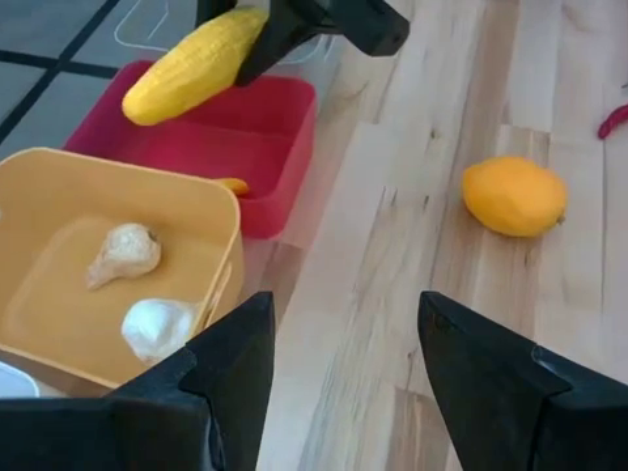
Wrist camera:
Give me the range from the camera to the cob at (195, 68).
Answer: about 26.1 centimeters
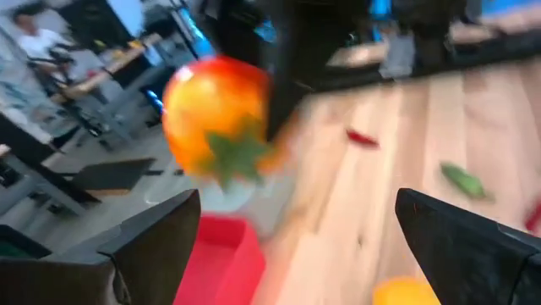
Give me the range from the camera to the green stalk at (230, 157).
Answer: about 14.2 centimeters
